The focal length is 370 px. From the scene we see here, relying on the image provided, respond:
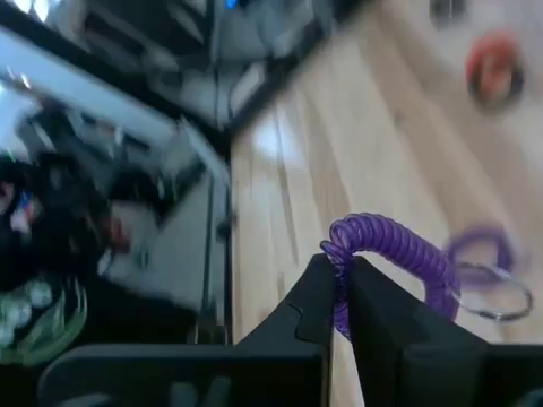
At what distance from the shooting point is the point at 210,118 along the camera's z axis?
2.489 feet

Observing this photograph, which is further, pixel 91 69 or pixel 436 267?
pixel 91 69

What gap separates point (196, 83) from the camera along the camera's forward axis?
2.422 ft

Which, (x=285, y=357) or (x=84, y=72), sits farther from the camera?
(x=84, y=72)

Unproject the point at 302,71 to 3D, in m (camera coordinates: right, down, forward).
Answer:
(0.058, -0.240, 0.666)

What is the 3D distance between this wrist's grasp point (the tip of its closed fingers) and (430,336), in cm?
4.9

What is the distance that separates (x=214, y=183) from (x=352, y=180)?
1.269 ft

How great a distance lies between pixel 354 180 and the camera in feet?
1.409

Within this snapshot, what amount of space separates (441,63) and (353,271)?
38.4cm

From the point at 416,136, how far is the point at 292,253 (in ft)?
0.681

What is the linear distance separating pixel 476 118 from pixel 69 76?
630 mm

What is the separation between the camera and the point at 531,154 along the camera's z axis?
0.271 metres

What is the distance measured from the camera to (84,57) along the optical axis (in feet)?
2.065

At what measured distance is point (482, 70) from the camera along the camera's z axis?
0.338 meters

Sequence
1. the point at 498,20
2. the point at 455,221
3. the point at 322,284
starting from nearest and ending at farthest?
the point at 322,284 → the point at 455,221 → the point at 498,20

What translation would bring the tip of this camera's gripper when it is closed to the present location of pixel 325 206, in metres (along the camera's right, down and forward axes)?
(0.047, -0.016, 0.346)

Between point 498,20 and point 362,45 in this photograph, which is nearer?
point 498,20

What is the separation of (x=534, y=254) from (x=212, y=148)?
610 mm

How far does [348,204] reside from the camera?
0.420m

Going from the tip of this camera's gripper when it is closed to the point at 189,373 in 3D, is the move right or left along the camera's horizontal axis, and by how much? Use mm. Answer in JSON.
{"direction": "left", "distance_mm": 28}

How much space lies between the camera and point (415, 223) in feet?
1.097

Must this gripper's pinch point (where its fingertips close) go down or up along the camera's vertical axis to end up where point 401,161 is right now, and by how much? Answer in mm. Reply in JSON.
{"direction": "up", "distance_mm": 64}

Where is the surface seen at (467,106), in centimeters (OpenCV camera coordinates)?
(19.0, -9.4, 33.9)

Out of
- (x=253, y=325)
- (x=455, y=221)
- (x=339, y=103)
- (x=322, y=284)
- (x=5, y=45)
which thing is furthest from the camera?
(x=5, y=45)

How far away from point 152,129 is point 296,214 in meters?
0.389

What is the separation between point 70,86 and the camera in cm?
66.1

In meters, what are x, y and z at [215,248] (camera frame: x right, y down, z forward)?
(-0.095, 0.077, 0.643)
